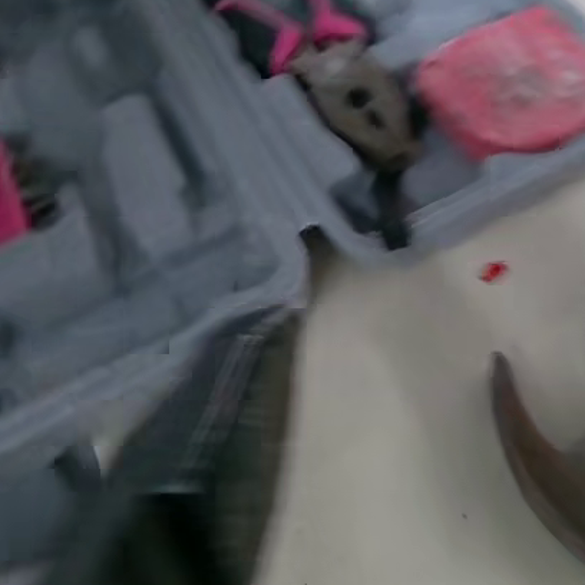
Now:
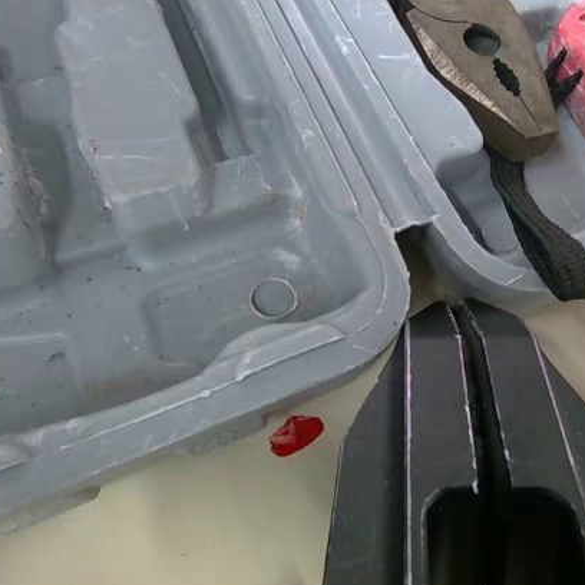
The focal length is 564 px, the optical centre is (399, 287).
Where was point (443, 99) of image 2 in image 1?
[334, 144]
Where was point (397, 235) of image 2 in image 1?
[302, 233]
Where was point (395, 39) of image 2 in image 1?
[301, 111]
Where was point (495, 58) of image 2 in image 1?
[369, 107]
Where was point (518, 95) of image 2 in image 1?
[385, 128]
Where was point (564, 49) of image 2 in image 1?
[420, 88]
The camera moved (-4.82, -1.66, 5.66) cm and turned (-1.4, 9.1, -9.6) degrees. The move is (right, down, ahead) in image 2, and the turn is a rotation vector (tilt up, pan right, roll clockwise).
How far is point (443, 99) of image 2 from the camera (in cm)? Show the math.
Match in image 1: (334, 144)
Lens distortion: small
Corrected for the turn = (334, 144) rotated by (1.4, -9.1, 9.6) degrees = (268, 108)
Parallax in x = 268 - 443 = -175 px
Pixels from centre = 268 - 399 = -131 px
Depth = (focal length × move right - pixels from centre × move ahead) / parallax = (564 × (-4.82) - (-131) × 5.66) / (-175) = (-2718.48 - (-741.46)) / (-175) = -1977.02 / (-175) = 11.3 cm
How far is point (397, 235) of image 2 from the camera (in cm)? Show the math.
Match in image 1: (302, 233)
Lens distortion: small
Corrected for the turn = (302, 233) rotated by (1.4, -9.1, 9.6) degrees = (219, 193)
Parallax in x = 219 - 397 = -178 px
Pixels from centre = 219 - 399 = -180 px
Depth = (focal length × move right - pixels from centre × move ahead) / parallax = (564 × (-4.82) - (-180) × 5.66) / (-178) = (-2718.48 - (-1018.8)) / (-178) = -1699.68 / (-178) = 9.5 cm
